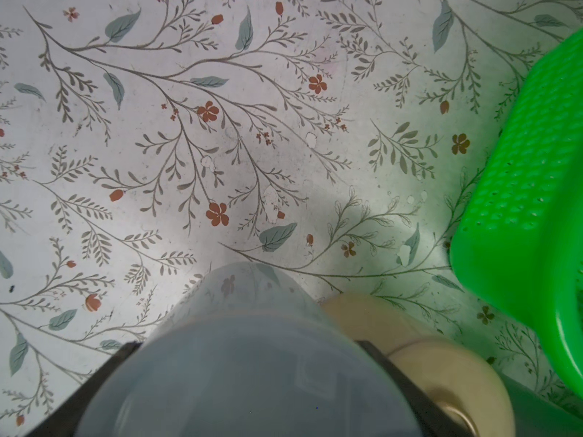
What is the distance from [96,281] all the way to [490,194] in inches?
11.37

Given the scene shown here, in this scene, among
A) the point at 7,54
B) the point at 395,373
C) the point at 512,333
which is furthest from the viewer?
the point at 512,333

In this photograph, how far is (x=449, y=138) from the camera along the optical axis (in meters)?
0.221

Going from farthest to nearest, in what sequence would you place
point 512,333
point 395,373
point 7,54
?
point 512,333 > point 7,54 > point 395,373

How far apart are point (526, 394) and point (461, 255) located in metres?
0.087

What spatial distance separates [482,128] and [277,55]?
176mm

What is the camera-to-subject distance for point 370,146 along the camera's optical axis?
8.22 inches

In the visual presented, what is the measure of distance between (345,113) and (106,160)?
0.190 metres

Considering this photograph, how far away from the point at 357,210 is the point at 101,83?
220 millimetres

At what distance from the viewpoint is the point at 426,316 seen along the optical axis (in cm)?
21.8

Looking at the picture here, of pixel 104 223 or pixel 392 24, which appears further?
pixel 392 24

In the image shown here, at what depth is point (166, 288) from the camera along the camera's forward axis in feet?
0.583

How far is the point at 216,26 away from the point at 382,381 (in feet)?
0.759

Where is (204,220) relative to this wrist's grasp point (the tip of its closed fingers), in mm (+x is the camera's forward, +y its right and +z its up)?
(88, -54, 48)

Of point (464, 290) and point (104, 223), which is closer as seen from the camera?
point (104, 223)

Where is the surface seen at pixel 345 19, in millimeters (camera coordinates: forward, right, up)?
(204, 42, 150)

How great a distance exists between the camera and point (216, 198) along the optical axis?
18.5 cm

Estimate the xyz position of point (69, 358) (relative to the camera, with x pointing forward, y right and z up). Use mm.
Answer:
(164, -170, -102)

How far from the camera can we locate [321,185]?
0.201 m

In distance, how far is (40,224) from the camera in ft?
0.519

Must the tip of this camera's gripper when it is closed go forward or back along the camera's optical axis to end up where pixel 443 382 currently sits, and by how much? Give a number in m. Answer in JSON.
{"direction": "forward", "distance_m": 0.029}

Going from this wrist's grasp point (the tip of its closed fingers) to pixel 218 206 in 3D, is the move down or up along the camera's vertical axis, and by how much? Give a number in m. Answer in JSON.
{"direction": "up", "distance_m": 0.058}

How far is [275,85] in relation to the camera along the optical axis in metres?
0.193

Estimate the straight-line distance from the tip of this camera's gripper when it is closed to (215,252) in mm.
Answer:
104

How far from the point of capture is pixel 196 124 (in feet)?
0.594

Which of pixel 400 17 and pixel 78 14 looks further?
pixel 400 17

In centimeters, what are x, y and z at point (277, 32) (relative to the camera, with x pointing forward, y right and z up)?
(19.3, -1.2, 13.8)
